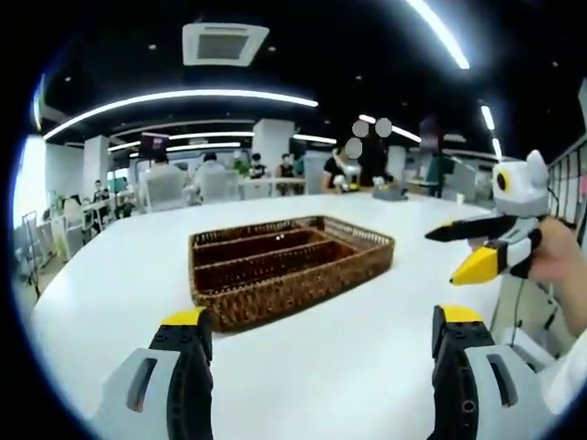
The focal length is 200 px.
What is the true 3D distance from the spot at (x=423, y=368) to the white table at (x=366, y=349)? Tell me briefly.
Roughly 0.07 m in a straight line.
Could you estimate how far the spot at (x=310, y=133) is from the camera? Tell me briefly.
I'd estimate 4.37 m.
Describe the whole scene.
A brown woven basket sits on a white table, with the two yellow-tipped fingers of a gripper at the bottom of the view. On the right, a hand holds another gripper with yellow and black fingers. Behind the table is a large room with people at desks, under a dark ceiling with bright strip lights.
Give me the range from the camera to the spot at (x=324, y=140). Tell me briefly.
About 4.41 m from the camera.
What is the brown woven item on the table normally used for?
Holding and sorting small items
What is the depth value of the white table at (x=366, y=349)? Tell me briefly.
That's 0.16 m.
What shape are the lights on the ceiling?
Long, thin strips
